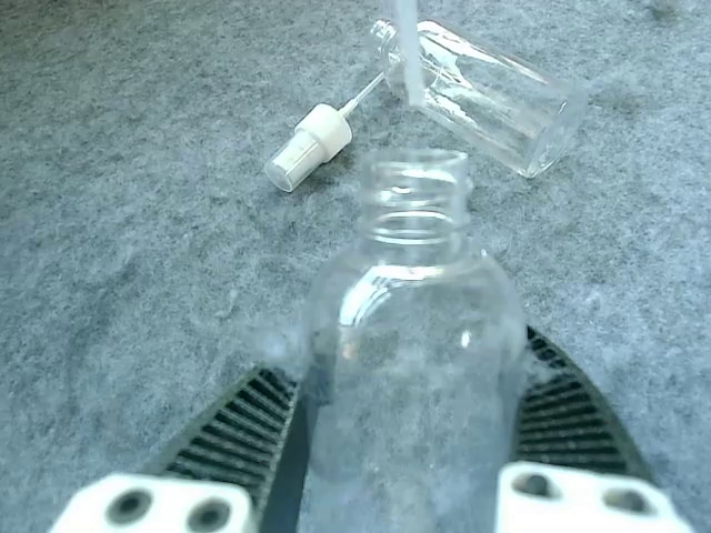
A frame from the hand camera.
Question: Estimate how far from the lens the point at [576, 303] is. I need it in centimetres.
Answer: 19.6 centimetres

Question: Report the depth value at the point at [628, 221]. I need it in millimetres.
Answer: 215 millimetres

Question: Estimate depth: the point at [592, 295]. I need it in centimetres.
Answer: 19.7 centimetres

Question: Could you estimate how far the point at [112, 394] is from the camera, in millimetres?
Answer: 189 millimetres

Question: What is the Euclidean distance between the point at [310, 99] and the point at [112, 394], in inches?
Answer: 6.8 inches

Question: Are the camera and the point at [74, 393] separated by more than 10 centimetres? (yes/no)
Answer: Yes

